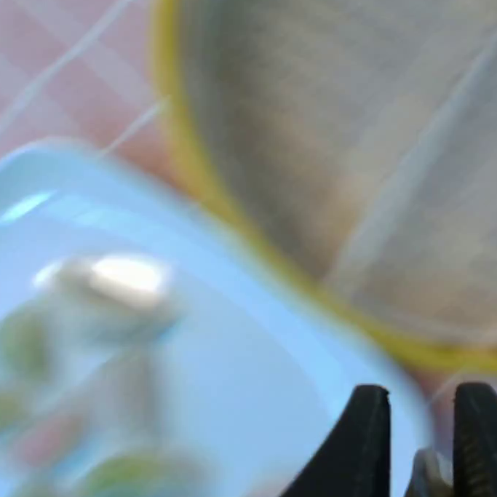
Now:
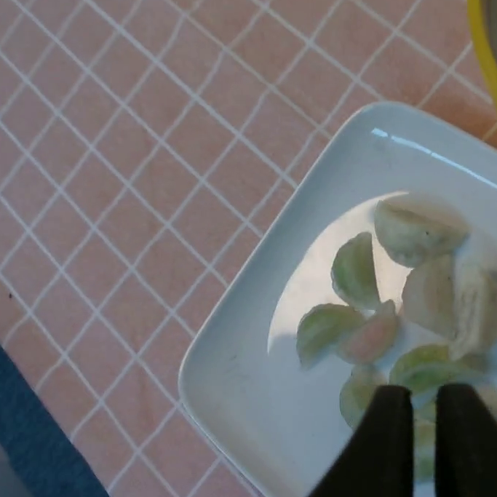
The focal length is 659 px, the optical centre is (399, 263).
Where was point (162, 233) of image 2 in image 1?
out of view
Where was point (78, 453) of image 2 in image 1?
out of view
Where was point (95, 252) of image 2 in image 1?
out of view
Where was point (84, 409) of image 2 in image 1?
out of view
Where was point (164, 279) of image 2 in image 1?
out of view
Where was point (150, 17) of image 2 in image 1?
out of view
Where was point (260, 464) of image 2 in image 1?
out of view
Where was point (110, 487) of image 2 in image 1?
out of view
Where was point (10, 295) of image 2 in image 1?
out of view
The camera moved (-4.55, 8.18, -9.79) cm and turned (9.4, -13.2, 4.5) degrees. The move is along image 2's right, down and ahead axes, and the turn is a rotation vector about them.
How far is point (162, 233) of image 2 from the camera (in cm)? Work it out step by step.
In image 1: out of view, so can't triangulate
Estimated depth: about 47.4 cm
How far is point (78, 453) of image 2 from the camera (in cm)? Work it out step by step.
In image 1: out of view, so can't triangulate
Estimated depth: about 45.8 cm
